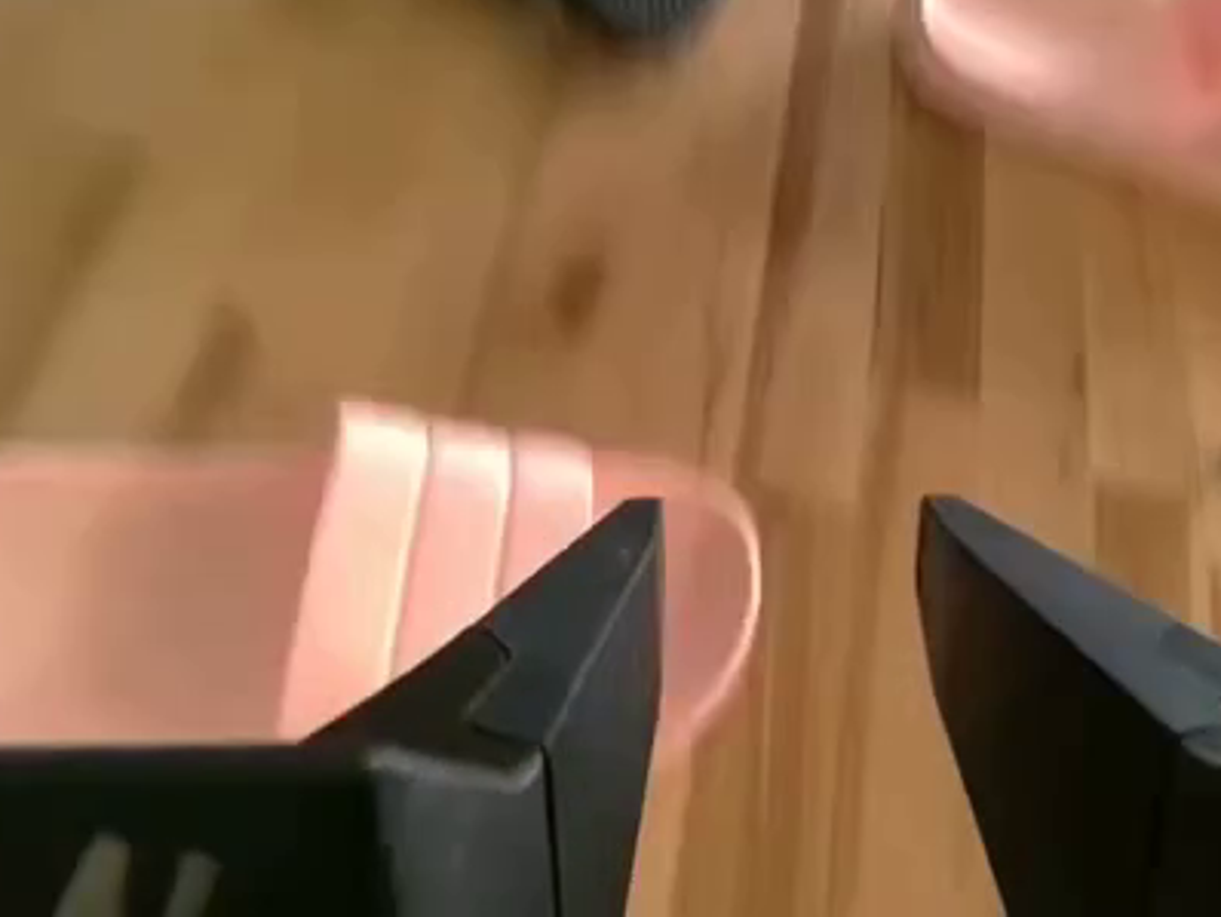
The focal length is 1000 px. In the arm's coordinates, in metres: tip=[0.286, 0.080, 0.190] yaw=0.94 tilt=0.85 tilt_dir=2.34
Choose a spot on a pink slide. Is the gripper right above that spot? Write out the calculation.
Pink slide: at (10, 596)
Going straight down, the gripper lands at: (612, 745)
Error right in the image ≈ -0.167 m
Error up in the image ≈ 0.032 m
Image right, in the arm's axes = (cos(yaw), sin(yaw)) = (cos(0.94), sin(0.94)) = (0.590, 0.808)
Image up, in the arm's axes = (-sin(yaw), cos(yaw)) = (-0.808, 0.590)
Move = error right * image right + error up * image up = -0.167 * (0.590, 0.808) + 0.032 * (-0.808, 0.590) = (-0.124, -0.116) m
Goal = tip + move = (0.286, 0.080) + (-0.124, -0.116) = (0.162, -0.036) m
Distance to move = sqrt((-0.124)^2 + (-0.116)^2) = 0.170 m
Lined up (within 0.02 m)? 0.170 >= 0.02, so no
